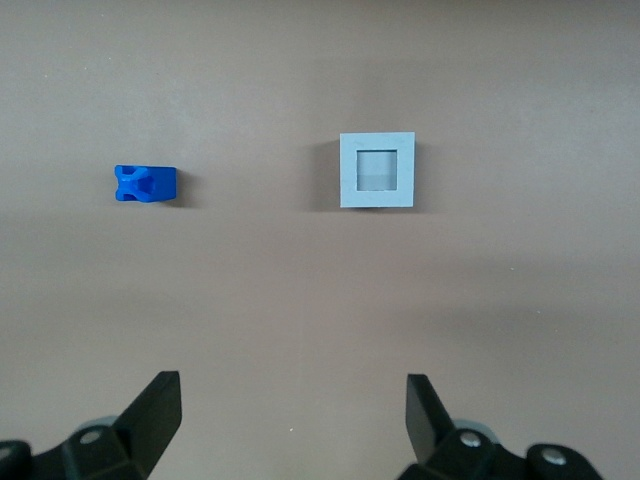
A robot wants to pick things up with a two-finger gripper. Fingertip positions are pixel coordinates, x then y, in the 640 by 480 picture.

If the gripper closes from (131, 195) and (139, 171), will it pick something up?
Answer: No

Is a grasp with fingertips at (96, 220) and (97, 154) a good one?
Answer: No

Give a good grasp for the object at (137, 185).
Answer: [[131, 210], [154, 158]]

